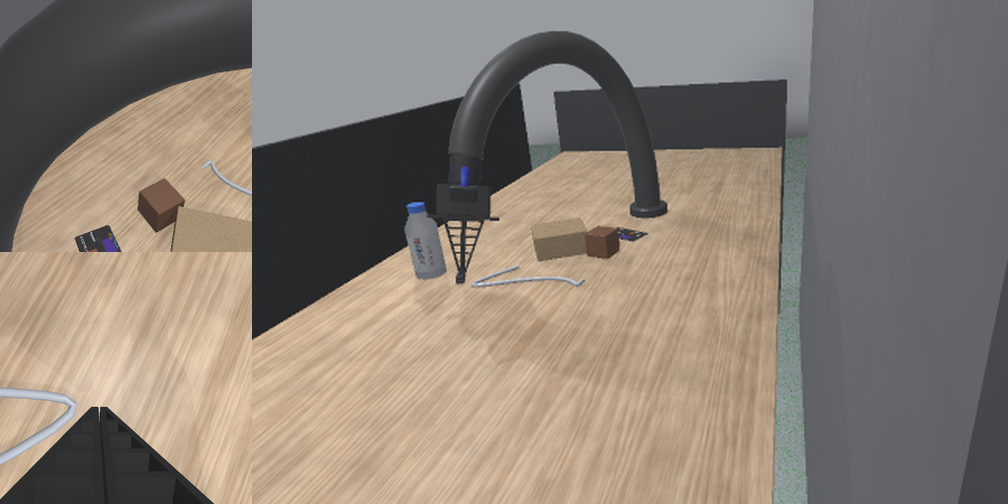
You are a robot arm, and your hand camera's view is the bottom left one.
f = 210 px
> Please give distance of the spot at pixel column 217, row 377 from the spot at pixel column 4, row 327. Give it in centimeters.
~18.1 centimeters
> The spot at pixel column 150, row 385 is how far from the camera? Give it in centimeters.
~17.6 centimeters
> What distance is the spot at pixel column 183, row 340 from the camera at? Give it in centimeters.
~19.0 centimeters
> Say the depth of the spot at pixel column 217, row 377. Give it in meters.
~0.198 meters
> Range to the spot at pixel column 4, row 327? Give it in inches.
~5.5 inches
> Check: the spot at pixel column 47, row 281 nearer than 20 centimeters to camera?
Yep
